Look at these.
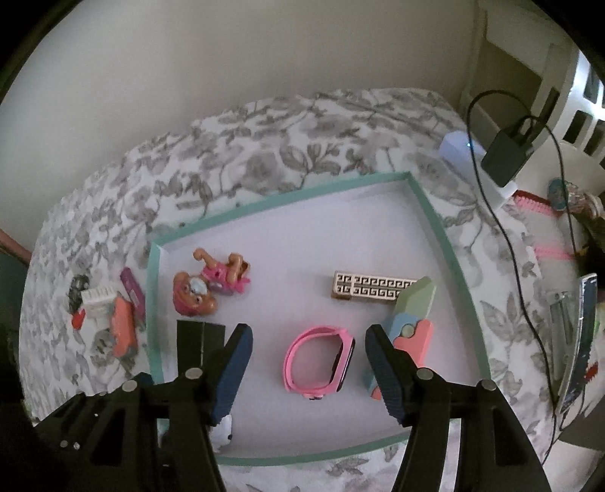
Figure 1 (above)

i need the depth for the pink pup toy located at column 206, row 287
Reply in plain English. 0.194 m or so.
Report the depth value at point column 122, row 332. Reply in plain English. It's roughly 0.197 m from the lens.
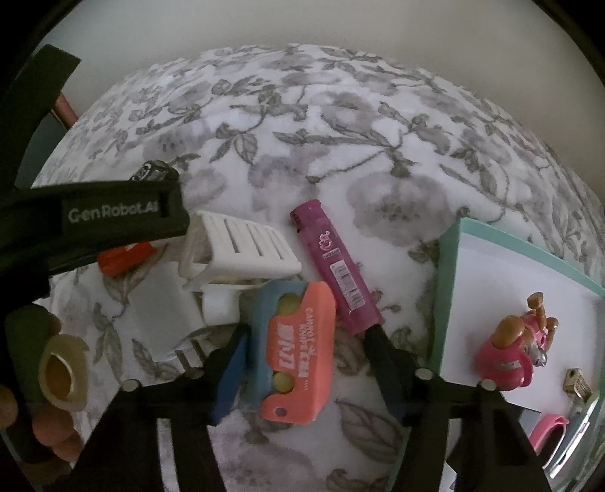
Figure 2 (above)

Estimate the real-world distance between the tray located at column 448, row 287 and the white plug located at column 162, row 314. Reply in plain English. It's about 0.147 m.
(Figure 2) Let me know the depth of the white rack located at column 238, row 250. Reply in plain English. Its depth is about 0.089 m.
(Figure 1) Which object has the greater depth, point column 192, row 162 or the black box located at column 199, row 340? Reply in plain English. I'd go with point column 192, row 162.
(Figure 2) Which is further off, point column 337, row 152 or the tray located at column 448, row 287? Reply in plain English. It would be point column 337, row 152.
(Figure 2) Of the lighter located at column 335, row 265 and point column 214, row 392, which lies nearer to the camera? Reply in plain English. Point column 214, row 392, by the look of it.
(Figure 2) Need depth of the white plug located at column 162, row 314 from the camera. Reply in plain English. The camera is 0.102 m from the white plug located at column 162, row 314.
